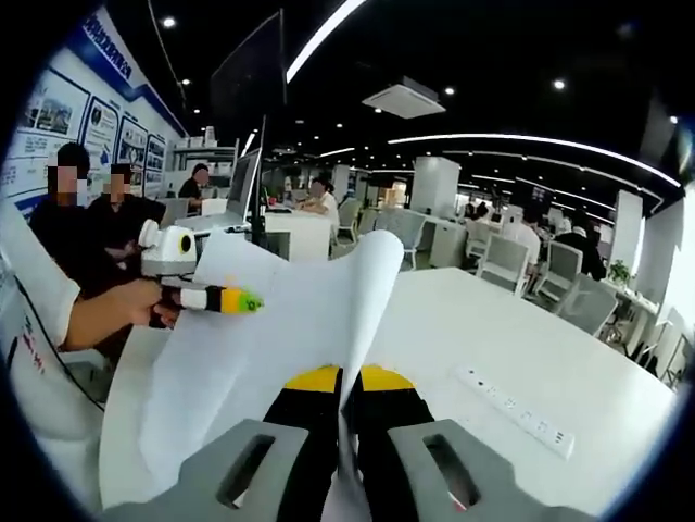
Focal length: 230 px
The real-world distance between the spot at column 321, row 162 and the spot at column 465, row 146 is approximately 12.6 feet.
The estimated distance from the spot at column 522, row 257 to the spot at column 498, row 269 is 1.0 feet.
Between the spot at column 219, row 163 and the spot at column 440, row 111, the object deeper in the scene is the spot at column 219, row 163.
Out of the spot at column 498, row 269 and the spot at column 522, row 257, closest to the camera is the spot at column 522, row 257.
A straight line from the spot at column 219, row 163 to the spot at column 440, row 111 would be 14.0 feet long.
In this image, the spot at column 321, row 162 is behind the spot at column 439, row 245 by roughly 7.3 feet.
